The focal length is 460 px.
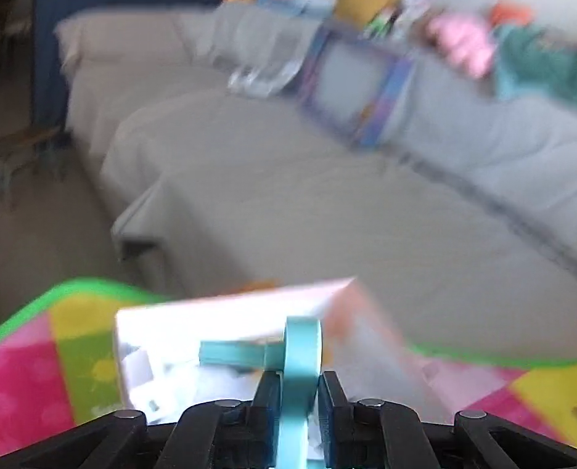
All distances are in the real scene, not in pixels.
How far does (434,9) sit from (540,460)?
1328mm

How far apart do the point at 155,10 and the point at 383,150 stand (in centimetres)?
126.9

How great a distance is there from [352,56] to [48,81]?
1.38 meters

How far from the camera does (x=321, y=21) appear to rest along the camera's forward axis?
1360mm

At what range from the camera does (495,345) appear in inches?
20.38

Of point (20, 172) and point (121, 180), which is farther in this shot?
point (20, 172)

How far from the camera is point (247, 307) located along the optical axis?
13.43 inches

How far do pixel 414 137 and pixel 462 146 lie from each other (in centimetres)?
14.6

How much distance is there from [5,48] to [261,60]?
2.73 metres

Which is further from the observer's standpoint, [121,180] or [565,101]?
[121,180]

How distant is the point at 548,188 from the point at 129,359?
2.841 feet

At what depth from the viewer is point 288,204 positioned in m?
0.80

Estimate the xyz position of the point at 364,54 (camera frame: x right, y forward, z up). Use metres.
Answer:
(0.204, 1.177, 0.492)

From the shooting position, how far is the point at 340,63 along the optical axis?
1254 mm

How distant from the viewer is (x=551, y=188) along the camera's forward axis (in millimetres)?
833

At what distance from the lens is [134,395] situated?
0.875ft

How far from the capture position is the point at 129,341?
294 mm

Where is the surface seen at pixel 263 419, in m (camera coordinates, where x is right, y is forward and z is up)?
(-0.006, 0.097, -0.041)

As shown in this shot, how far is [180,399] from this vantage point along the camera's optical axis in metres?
0.31

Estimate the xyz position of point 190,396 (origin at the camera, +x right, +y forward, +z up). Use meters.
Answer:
(-0.071, 0.314, -0.116)

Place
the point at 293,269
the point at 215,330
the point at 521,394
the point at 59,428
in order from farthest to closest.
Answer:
the point at 293,269
the point at 521,394
the point at 215,330
the point at 59,428

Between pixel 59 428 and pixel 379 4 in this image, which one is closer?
pixel 59 428

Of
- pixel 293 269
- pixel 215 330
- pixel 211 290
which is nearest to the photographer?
pixel 215 330
